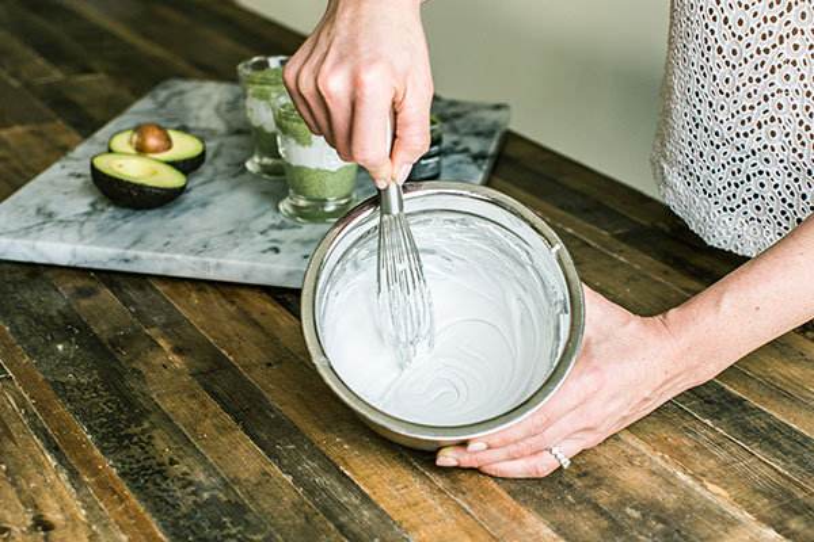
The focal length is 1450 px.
What would you say the width of the stainless steel bowl at pixel (467, 206) is? No need to be exact. Write numbers in words.
=> One hundred ninety-eight millimetres.
The avocado half at pixel (136, 180) or the whisk, which one's closer?
=> The whisk.
How wide is the glass jar at pixel (311, 171), so I know how far to open the claw? No need to be exact. Write numbers in words.
=> Sixty-four millimetres.
length the avocado half at pixel (136, 180) please
No need to be exact. Write numbers in words.
=> Eighty-seven millimetres.
Give me the range from the camera to the stainless steel bowl at pixel (467, 206). No need to be exact. Write numbers in words.
=> One thousand ninety-seven millimetres.
Work out how far the glass jar at pixel (311, 171) is from the camera's viewpoint. No need to be exact. Write numbers in words.
=> One thousand three hundred one millimetres.
